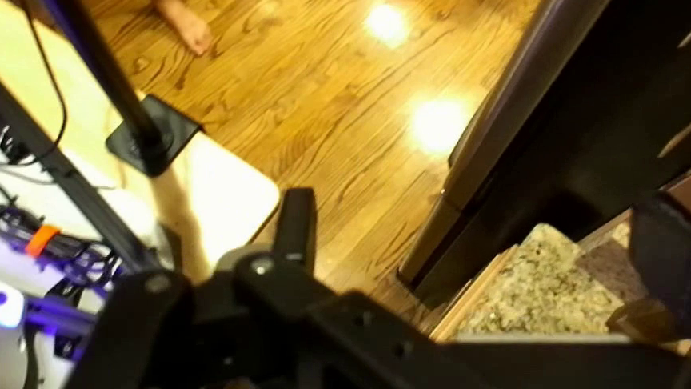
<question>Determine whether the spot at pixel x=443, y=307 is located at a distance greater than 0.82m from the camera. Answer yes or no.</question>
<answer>Yes</answer>
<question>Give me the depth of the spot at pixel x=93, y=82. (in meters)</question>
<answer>0.683m</answer>
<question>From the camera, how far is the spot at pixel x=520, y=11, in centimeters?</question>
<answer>194.7cm</answer>
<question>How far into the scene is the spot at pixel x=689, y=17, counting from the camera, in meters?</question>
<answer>0.364m</answer>
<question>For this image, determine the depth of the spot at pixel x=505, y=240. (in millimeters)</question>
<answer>879mm</answer>
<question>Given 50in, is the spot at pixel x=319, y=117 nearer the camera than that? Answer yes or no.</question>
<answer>No</answer>
